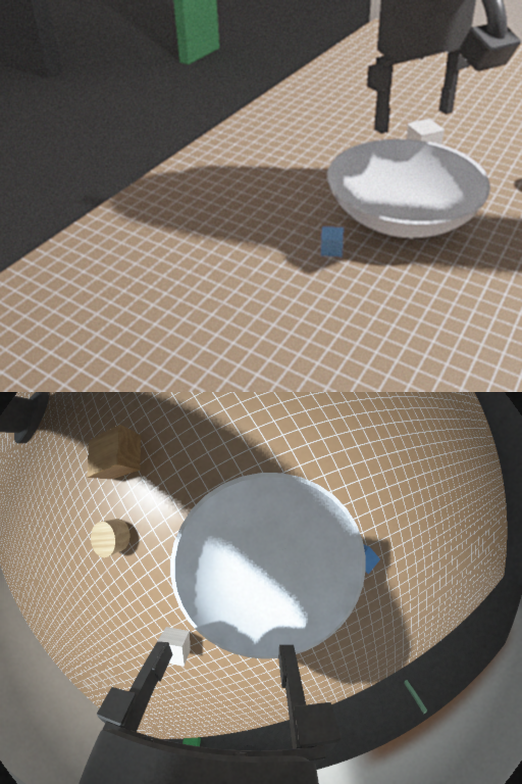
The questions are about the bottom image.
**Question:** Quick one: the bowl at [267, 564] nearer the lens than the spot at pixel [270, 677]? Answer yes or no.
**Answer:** yes

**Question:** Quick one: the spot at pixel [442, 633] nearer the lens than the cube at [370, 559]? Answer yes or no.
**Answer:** no

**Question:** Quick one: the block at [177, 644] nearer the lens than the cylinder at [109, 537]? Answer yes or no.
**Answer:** no

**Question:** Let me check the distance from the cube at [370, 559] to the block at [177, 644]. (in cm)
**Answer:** roughly 19.5 cm

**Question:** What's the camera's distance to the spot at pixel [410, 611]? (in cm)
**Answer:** roughly 19.7 cm

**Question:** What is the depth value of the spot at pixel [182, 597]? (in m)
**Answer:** roughly 0.137 m

